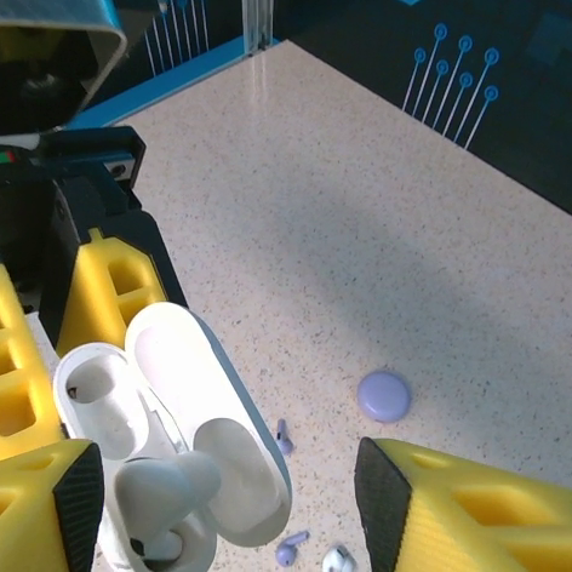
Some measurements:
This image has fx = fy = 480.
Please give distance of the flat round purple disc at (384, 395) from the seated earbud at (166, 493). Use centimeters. About 39.1 cm.
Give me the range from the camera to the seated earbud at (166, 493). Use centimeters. About 9.6 cm.
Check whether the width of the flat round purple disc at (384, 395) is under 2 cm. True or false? False
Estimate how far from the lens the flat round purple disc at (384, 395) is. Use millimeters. About 446 mm from the camera.
